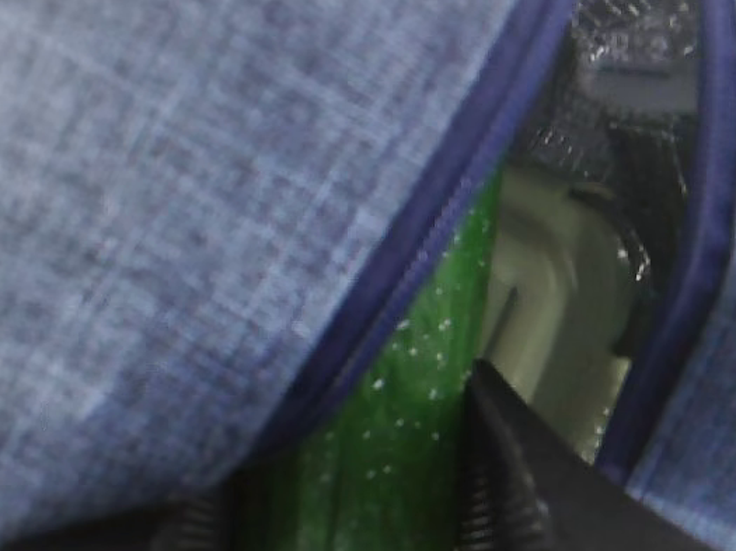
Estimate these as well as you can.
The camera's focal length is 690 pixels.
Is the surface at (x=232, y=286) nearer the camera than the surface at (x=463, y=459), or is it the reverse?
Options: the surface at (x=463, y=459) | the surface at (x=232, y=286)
the surface at (x=232, y=286)
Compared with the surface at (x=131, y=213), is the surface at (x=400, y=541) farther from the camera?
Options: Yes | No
Yes
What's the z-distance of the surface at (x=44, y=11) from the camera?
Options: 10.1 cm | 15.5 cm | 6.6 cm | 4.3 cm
6.6 cm
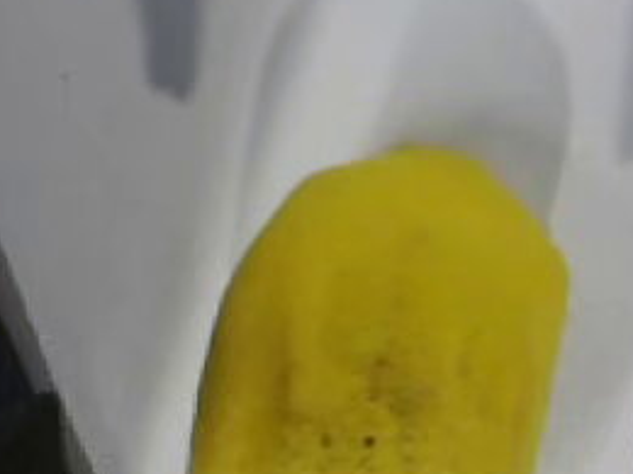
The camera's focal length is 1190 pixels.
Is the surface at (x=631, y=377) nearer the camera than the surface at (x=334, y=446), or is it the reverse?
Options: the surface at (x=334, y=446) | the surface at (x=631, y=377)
the surface at (x=334, y=446)
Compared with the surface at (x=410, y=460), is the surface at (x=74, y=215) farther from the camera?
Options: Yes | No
Yes
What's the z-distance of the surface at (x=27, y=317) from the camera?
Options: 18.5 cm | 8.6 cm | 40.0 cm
18.5 cm
